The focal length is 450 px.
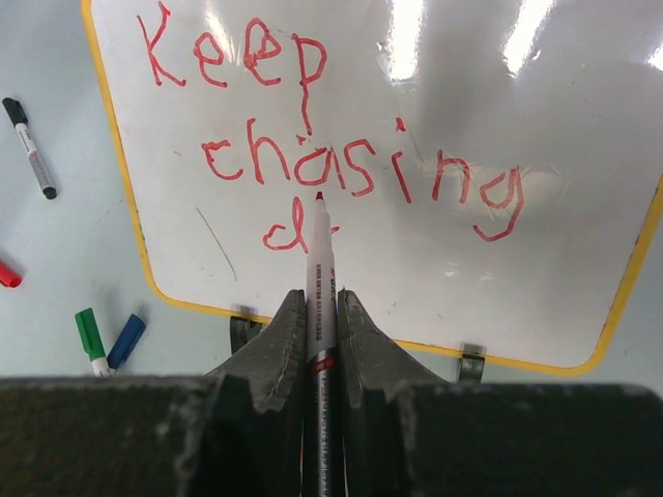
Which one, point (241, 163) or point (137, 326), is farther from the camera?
point (137, 326)

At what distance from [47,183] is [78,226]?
0.060m

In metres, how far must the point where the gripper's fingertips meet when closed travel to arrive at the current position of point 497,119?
0.133

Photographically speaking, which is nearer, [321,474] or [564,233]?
[321,474]

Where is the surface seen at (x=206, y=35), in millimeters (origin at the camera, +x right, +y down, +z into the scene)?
(-65, -110, 229)

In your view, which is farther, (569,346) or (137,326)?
(137,326)

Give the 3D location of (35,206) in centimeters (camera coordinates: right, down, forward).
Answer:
(-28.0, -4.0, 41.5)

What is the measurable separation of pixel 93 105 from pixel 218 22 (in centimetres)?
28.9

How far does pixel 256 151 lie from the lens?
10.01 inches

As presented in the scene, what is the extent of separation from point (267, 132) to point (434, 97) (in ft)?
0.298

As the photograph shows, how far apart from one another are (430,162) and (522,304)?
0.104 meters

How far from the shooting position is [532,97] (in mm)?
207

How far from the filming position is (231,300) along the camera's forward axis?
315mm

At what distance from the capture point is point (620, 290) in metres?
0.243

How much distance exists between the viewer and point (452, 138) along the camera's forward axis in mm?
226

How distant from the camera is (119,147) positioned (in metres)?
0.273

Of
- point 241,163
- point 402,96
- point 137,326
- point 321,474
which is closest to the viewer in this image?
point 321,474

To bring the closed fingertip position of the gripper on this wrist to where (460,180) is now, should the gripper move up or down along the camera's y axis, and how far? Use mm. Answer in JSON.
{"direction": "up", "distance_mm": 53}

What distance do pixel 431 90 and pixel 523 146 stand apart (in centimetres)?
5.3

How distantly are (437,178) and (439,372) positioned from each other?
5.47 inches

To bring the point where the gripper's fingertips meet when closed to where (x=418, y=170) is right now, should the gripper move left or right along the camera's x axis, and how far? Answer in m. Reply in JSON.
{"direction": "right", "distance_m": 0.048}

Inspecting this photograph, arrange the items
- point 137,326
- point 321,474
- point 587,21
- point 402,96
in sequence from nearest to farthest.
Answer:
1. point 321,474
2. point 587,21
3. point 402,96
4. point 137,326

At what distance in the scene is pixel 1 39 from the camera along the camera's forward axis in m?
0.509

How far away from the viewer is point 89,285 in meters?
0.374

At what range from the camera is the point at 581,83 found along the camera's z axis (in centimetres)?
19.9

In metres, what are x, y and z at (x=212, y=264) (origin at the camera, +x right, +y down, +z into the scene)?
(-0.081, 0.011, 0.303)

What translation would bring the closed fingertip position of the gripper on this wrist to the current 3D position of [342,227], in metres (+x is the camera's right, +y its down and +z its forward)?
(0.009, -0.030, 0.117)
